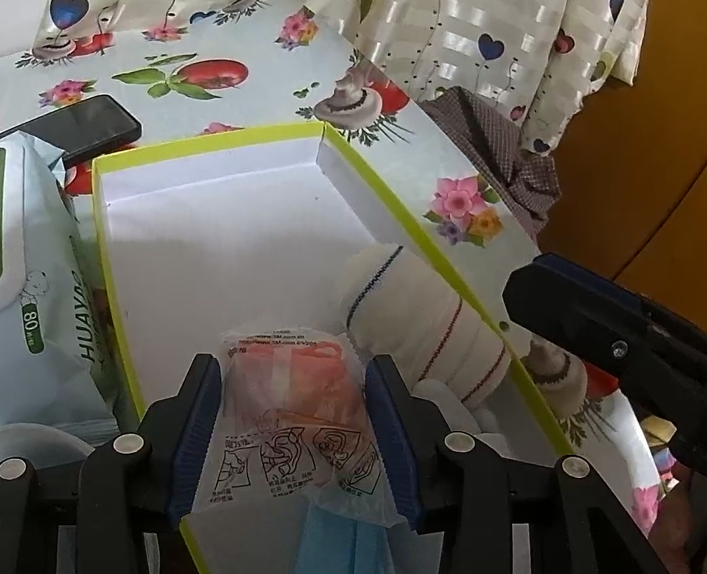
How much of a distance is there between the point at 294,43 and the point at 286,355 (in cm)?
34.9

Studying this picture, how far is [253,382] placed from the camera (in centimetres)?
11.5

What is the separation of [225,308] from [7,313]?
105 millimetres

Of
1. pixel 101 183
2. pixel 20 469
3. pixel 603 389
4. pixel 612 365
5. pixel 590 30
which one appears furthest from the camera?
pixel 590 30

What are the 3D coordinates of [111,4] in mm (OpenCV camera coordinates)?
(-250, -308, 299)

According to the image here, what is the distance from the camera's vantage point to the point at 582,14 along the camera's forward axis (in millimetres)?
520

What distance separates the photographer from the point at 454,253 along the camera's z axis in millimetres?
256

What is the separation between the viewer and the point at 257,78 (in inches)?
13.17

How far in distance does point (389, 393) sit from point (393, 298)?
0.066m

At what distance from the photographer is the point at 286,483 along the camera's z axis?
109 mm

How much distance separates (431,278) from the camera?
165 millimetres

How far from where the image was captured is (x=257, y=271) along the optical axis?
8.15 inches

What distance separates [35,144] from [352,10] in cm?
46.8

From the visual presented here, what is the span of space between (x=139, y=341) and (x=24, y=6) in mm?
429

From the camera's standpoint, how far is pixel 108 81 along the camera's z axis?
0.946 feet

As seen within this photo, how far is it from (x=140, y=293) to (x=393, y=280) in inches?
4.72

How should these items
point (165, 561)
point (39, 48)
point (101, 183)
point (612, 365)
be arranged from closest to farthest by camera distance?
1. point (612, 365)
2. point (165, 561)
3. point (101, 183)
4. point (39, 48)

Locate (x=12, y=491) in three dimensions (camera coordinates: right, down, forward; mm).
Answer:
(-61, 41, 48)

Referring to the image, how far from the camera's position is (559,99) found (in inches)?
26.46

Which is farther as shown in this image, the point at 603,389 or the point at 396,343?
the point at 603,389

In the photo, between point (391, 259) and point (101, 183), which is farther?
point (101, 183)

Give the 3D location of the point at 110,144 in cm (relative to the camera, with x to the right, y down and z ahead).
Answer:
(-16.6, -9.9, 23.2)

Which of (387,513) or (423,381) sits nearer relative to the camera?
(387,513)
